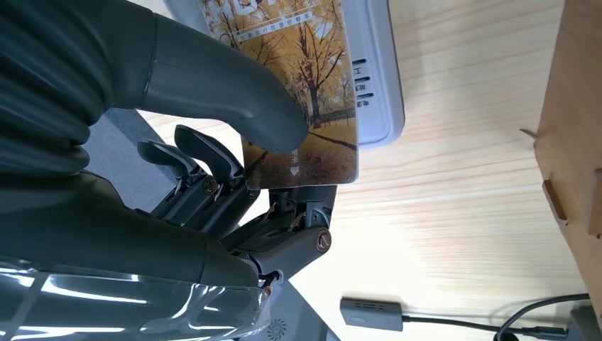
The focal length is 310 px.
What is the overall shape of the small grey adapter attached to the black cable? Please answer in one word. Rectangular
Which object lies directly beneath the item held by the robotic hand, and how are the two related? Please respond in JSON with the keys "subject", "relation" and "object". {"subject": "card with a tree picture", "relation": "on top of", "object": "pale grey-white device"}
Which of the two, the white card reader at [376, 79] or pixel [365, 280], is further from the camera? It's pixel [365, 280].
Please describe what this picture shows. A black robotic hand holds a card printed with an autumn scene over a pale device on a light wooden table, with a cabled adapter and a brown box-like object nearby.
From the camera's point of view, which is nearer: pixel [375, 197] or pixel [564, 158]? That's pixel [564, 158].
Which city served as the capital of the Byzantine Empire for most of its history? Constantinople served as the capital of the Byzantine Empire for most of its history.
